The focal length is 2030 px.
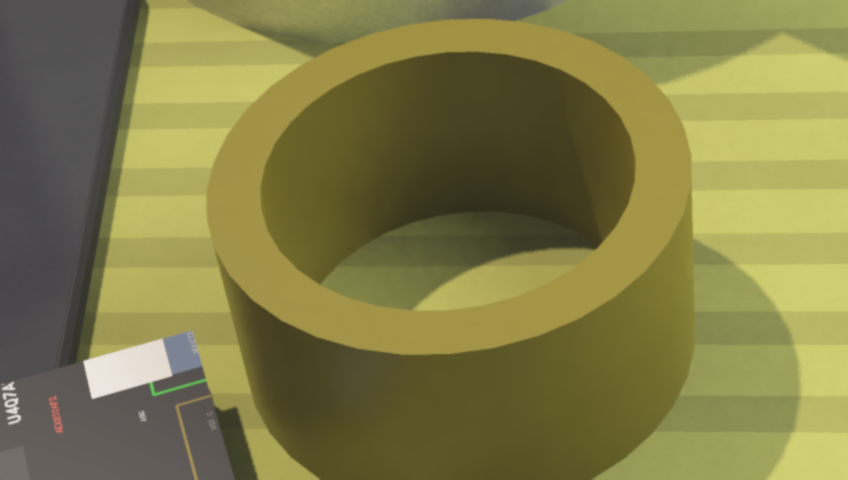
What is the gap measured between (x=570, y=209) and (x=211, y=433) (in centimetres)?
10.2

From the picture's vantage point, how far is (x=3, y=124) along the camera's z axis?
498 millimetres

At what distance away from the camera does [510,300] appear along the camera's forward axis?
1.255 ft

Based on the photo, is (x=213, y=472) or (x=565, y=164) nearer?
(x=213, y=472)

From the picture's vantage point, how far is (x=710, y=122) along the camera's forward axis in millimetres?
483

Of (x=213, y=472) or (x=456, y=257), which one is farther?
(x=456, y=257)

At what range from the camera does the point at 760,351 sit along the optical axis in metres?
0.430

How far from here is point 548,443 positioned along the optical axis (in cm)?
39.7

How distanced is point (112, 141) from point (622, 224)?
0.155 metres

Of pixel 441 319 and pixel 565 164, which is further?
pixel 565 164

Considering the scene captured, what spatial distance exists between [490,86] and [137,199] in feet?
0.317

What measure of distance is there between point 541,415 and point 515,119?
82 millimetres

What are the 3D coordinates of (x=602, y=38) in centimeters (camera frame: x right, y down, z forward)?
(4.5, -5.1, 50.9)

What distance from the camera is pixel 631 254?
0.388m

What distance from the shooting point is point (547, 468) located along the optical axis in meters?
0.402

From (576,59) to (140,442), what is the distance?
0.121m

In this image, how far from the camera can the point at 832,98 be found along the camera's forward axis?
1.588 feet

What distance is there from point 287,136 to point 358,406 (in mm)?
66

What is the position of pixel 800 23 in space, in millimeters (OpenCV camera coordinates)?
(94, -54, 505)

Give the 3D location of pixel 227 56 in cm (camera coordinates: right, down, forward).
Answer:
(-5.0, -4.7, 52.0)

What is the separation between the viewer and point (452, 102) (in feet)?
1.464
